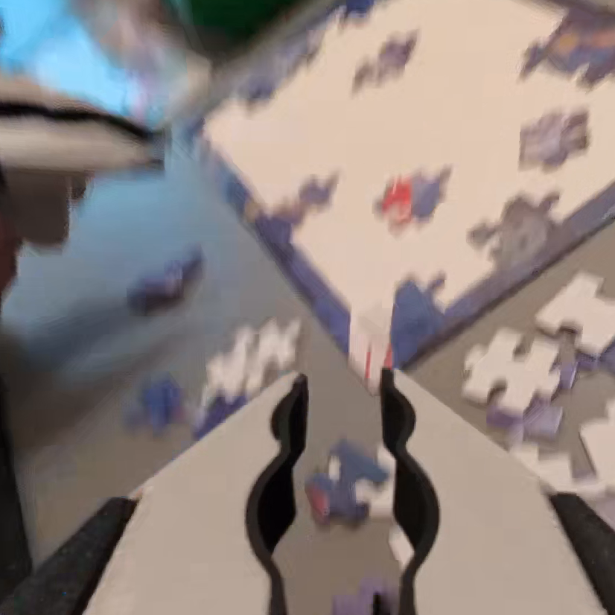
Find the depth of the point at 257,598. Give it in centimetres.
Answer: Around 7.1 centimetres.
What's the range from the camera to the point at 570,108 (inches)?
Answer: Maybe 12.1 inches.
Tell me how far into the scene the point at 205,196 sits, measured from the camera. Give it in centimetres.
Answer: Approximately 41.3 centimetres.
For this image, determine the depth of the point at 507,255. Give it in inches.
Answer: 10.6 inches from the camera.
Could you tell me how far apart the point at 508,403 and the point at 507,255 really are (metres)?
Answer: ~0.076 metres
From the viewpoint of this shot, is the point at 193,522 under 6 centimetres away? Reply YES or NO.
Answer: NO.
